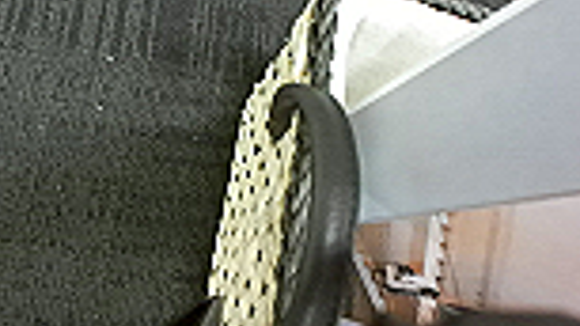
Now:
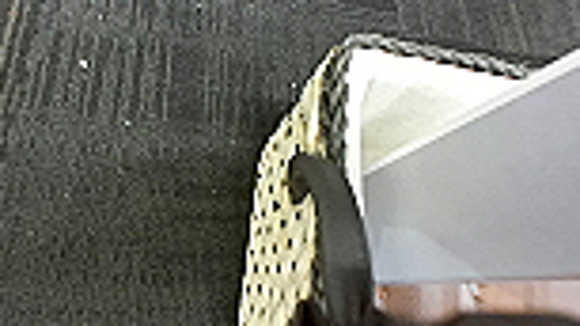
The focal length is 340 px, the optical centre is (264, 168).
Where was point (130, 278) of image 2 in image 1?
[105, 215]
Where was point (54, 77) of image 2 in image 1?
[32, 4]
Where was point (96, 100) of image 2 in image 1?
[77, 32]
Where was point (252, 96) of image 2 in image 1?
[240, 45]
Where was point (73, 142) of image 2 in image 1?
[51, 73]
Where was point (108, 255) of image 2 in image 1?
[83, 191]
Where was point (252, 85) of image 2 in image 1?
[241, 34]
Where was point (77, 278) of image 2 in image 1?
[51, 211]
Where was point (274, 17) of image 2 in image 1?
out of view
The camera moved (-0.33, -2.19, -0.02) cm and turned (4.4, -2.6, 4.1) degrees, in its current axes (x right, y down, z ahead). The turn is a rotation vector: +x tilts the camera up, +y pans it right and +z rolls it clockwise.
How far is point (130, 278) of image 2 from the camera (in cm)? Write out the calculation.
Match in image 1: (105, 215)
Lens distortion: small
Corrected for the turn = (105, 215) rotated by (-4.4, 2.6, -4.1) degrees = (126, 251)
Shift in y = 251 - 278 = -27 px
Pixels from centre = 251 - 168 = 83 px
Depth = (focal length * move down - pixels from centre * move ahead) / shift = (340 * (-2.19) - 83 * (-0.02)) / (-27) = (-744.6 - (-1.66)) / (-27) = -742.94 / (-27) = 27.5 cm
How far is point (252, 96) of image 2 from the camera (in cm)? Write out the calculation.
Match in image 1: (240, 45)
Lens distortion: small
Corrected for the turn = (240, 45) rotated by (-4.4, 2.6, -4.1) degrees = (248, 75)
Shift in y = 75 - 96 = -21 px
Pixels from centre = 75 - 168 = -93 px
Depth = (focal length * move down - pixels from centre * move ahead) / shift = (340 * (-2.19) - (-93) * (-0.02)) / (-21) = (-744.6 - 1.86) / (-21) = -746.46 / (-21) = 35.5 cm
